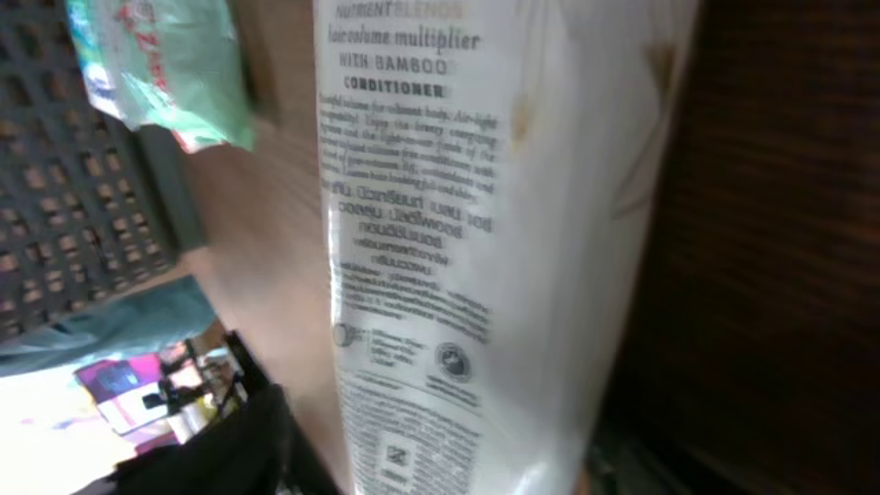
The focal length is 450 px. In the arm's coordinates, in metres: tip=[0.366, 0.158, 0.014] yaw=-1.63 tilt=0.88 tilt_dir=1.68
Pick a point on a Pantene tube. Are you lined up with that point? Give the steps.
Pantene tube: pixel (497, 98)
Where the gripper would land, going straight down: (435, 409)
Offset right in the picture ~ 0.005 m
Offset up in the picture ~ 0.064 m
Picture right, in the arm's axes = (cos(yaw), sin(yaw)) = (cos(-1.63), sin(-1.63)) = (-0.059, -0.998)
Picture up, in the arm's axes = (-sin(yaw), cos(yaw)) = (0.998, -0.059)
Move = offset right * picture right + offset up * picture up = 0.005 * (-0.059, -0.998) + 0.064 * (0.998, -0.059) = (0.064, -0.009) m
Target = tip + move = (0.366, 0.158) + (0.064, -0.009) = (0.430, 0.149) m
Length of the move = sqrt(0.064**2 + (-0.009)**2) = 0.065 m
Lined up (within 0.02 m)? 0.065 >= 0.02, so no
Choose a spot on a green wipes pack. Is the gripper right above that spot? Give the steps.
Green wipes pack: pixel (157, 46)
Where the gripper would land, going straight down: (435, 409)
Offset right in the picture ~ -0.178 m
Offset up in the picture ~ 0.053 m
Picture right, in the arm's axes = (cos(yaw), sin(yaw)) = (cos(-1.63), sin(-1.63)) = (-0.059, -0.998)
Picture up, in the arm's axes = (-sin(yaw), cos(yaw)) = (0.998, -0.059)
Move = offset right * picture right + offset up * picture up = -0.178 * (-0.059, -0.998) + 0.053 * (0.998, -0.059) = (0.063, 0.175) m
Target = tip + move = (0.366, 0.158) + (0.063, 0.175) = (0.429, 0.333) m
Length of the move = sqrt(0.063**2 + 0.175**2) = 0.186 m
Lined up (within 0.02 m)? 0.186 >= 0.02, so no
